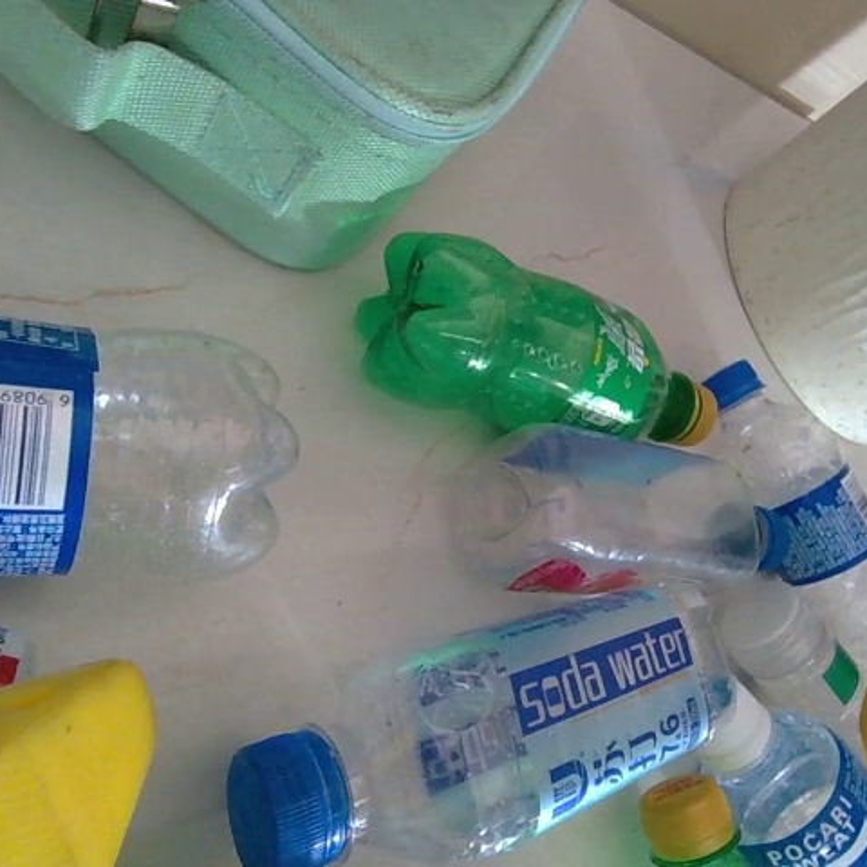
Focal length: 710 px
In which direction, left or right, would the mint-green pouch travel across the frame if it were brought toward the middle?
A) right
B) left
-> A)
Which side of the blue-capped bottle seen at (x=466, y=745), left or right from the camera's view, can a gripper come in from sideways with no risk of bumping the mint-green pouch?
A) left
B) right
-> B)
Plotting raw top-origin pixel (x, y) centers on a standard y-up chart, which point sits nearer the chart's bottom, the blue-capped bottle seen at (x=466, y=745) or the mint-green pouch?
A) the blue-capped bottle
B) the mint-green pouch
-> B)
